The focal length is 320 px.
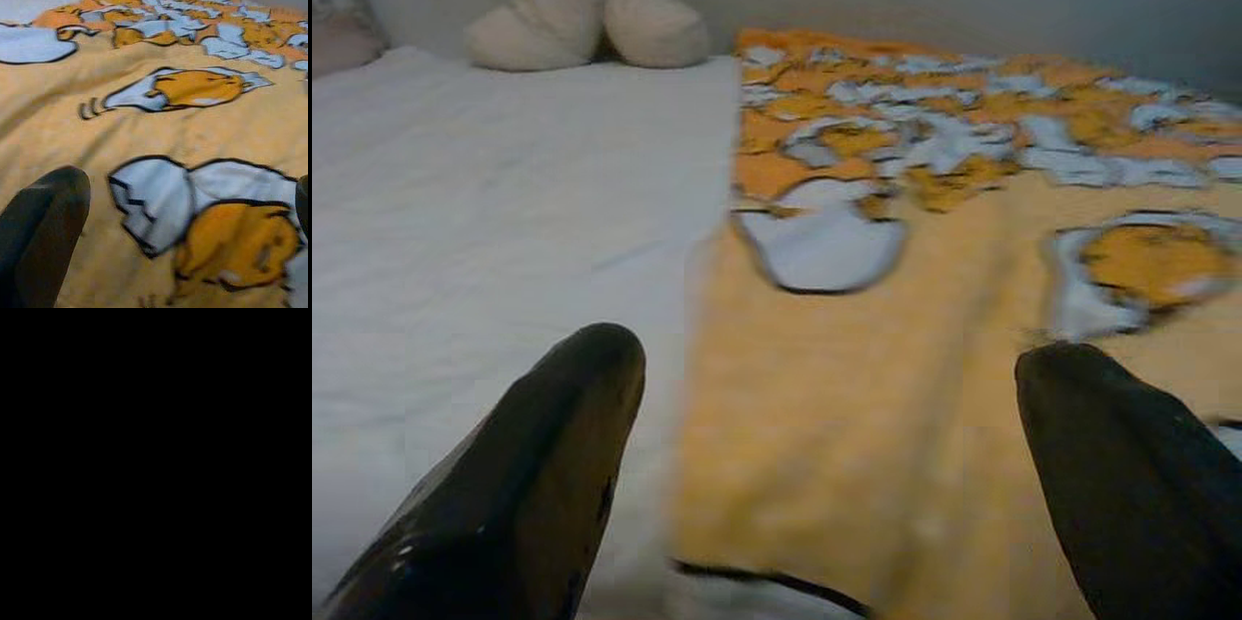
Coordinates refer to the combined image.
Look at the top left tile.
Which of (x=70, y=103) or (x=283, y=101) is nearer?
(x=70, y=103)

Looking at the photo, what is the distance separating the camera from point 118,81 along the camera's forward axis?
44.3 cm

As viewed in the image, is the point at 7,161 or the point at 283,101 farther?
the point at 283,101

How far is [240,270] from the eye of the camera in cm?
34.7

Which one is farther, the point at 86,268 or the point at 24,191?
the point at 86,268

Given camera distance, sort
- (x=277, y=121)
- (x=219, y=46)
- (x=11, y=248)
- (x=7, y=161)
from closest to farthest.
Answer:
(x=11, y=248), (x=7, y=161), (x=277, y=121), (x=219, y=46)

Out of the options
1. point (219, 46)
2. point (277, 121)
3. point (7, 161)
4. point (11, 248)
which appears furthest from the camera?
point (219, 46)

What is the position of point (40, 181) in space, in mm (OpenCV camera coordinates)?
(-31, 7, 88)

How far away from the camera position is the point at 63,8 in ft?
2.43

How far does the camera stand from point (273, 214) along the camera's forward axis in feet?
1.11

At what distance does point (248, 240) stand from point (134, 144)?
6.37 inches

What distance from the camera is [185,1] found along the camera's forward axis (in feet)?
3.38

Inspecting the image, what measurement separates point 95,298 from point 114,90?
25.4 cm

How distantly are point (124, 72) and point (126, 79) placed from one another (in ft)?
0.07

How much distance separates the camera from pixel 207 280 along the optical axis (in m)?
0.35

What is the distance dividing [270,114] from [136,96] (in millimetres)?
187

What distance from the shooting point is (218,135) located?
38.0cm

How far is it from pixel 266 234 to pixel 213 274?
0.07m

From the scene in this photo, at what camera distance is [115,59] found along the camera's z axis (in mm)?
477

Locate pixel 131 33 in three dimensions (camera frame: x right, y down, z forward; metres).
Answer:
(-0.043, -0.232, 0.616)

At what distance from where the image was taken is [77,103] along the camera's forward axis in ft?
1.27

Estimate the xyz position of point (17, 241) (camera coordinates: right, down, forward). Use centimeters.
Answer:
(-2.6, 1.7, 6.3)

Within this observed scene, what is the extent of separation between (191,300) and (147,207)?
124 millimetres
